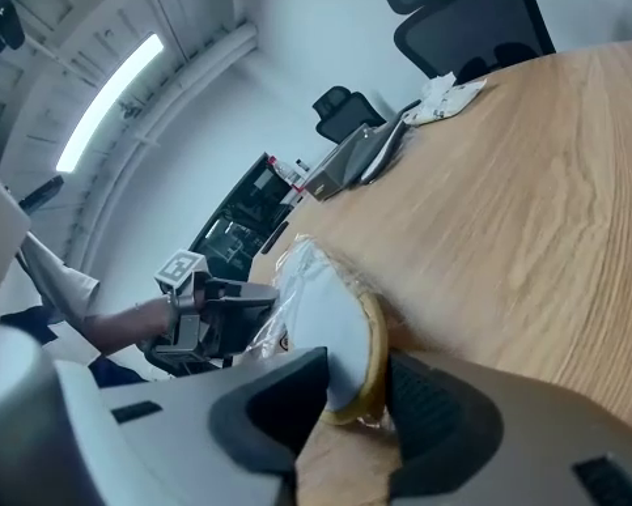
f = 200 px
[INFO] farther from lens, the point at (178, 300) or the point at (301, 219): the point at (301, 219)
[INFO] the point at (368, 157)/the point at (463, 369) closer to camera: the point at (463, 369)
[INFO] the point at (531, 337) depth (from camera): 50 mm
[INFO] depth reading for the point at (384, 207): 241 mm
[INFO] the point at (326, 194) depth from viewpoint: 498 mm
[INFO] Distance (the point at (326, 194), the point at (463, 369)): 484 mm
